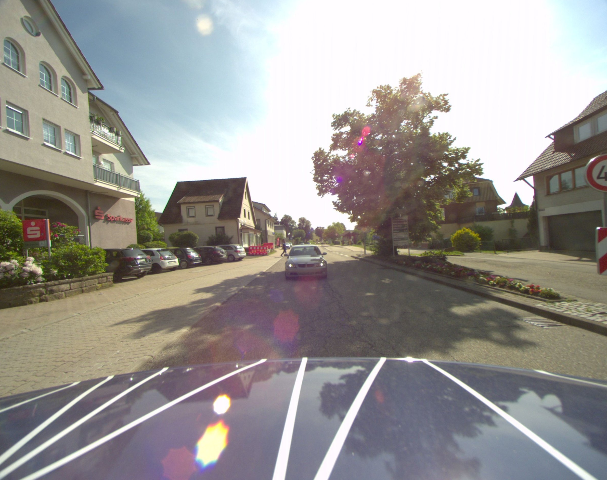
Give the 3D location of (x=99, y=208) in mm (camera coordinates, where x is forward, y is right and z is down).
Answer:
(15758, -13781, -2139)

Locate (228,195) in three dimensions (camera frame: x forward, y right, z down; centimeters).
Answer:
(3063, -996, -581)

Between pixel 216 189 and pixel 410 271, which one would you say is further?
pixel 216 189

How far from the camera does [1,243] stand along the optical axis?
7527 mm

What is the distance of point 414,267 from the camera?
10497 millimetres

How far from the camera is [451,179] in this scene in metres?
13.2

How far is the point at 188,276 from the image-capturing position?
43.1 feet

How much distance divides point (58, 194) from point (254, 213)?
80.1ft

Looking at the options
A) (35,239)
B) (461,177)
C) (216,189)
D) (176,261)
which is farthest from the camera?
(216,189)

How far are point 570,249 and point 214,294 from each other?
850 inches

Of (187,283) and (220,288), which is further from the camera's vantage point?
(187,283)

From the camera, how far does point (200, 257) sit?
17.4 meters

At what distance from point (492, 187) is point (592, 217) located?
28831mm

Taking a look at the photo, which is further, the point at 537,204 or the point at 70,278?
the point at 537,204

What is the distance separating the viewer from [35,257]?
26.8ft

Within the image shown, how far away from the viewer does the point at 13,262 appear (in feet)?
22.8

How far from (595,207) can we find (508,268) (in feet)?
25.2

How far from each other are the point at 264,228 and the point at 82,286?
36.5 meters

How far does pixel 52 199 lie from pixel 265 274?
41.8 feet

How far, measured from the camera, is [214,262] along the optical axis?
60.2 ft

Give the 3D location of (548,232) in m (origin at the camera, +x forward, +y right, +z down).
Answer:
(16.55, 17.54, -0.49)

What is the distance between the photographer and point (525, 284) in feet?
24.1

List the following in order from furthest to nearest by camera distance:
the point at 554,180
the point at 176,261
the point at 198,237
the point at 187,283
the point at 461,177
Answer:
1. the point at 198,237
2. the point at 554,180
3. the point at 176,261
4. the point at 461,177
5. the point at 187,283
